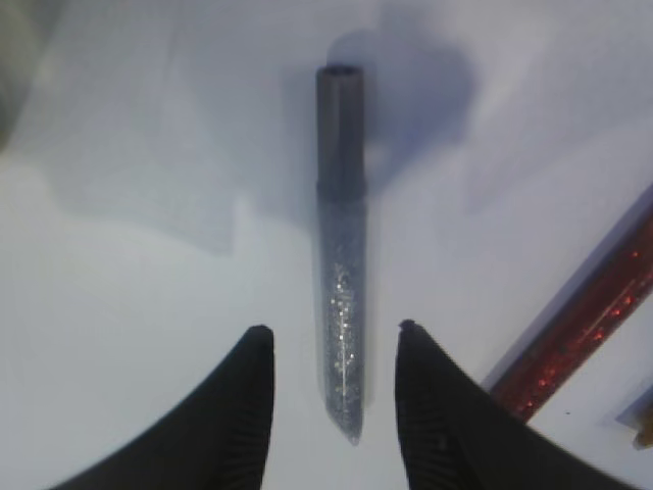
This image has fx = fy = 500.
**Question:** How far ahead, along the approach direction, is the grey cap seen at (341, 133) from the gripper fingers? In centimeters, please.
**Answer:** 3.0 cm

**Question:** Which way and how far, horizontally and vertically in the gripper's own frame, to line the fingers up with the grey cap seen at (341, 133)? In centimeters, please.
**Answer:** right: 0.1 cm, up: 4.9 cm

